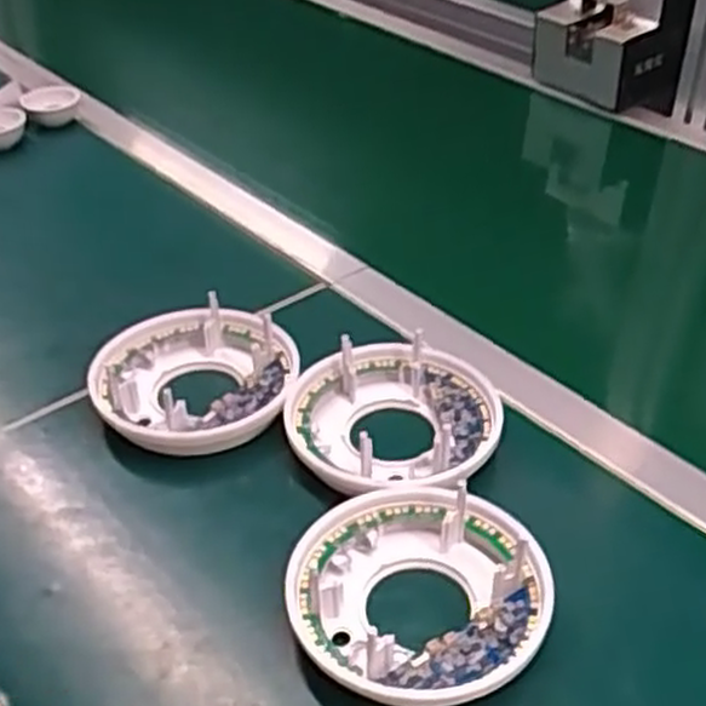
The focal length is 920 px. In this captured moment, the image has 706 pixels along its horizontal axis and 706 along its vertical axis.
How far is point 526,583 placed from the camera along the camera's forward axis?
46.4 centimetres

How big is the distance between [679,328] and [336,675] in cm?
81.0

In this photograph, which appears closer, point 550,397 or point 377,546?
point 377,546

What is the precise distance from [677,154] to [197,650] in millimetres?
732

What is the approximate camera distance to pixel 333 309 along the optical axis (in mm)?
689

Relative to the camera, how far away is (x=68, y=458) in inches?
22.59

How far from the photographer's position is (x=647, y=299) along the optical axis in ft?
3.58

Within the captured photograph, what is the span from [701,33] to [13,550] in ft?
2.54

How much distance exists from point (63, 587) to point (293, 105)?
110.4cm

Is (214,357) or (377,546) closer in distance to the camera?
(377,546)

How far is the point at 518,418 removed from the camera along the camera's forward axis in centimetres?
58.4

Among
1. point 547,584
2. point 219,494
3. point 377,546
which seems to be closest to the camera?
point 547,584

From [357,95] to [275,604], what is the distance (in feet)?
3.29

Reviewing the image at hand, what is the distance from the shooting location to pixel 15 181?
33.67 inches

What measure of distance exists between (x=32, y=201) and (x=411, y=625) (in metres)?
0.56

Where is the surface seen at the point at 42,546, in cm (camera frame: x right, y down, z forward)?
(-17.2, 10.9, 51.6)

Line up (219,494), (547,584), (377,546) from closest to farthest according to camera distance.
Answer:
(547,584), (377,546), (219,494)

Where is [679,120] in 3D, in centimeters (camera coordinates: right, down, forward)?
(33.4, -23.4, 94.0)

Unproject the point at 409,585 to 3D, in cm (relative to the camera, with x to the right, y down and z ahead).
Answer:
(3.1, 12.5, 48.2)

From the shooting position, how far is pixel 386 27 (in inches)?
47.35

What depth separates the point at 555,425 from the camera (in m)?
0.58

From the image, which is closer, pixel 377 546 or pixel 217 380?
pixel 377 546

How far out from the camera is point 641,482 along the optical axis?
53.7 centimetres
